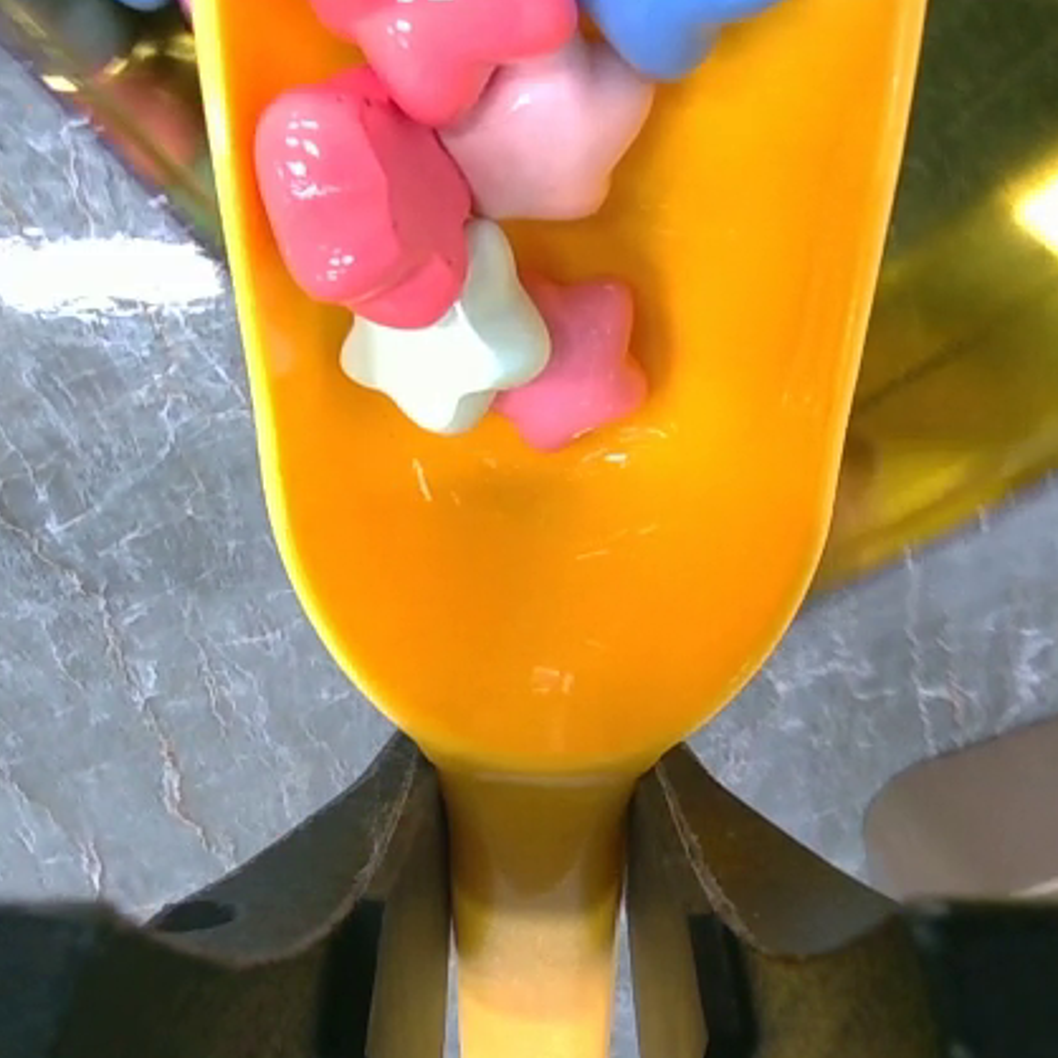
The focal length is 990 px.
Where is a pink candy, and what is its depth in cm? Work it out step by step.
Location: (365, 196)
Opposite edges: (324, 85), (413, 327)
Size in pixels = sqrt((413 - 324)^2 + (327 - 85)^2) = 258 px
Actual size: about 2.3 cm
Distance from the camera = focal length * actual size / size in pixels = 990 * 2.3 / 258 = 8.8 cm
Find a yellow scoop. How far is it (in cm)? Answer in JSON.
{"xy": [550, 616], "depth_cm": 12.2}
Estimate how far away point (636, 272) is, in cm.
11.9
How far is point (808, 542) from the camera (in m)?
0.109
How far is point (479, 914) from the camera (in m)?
0.125
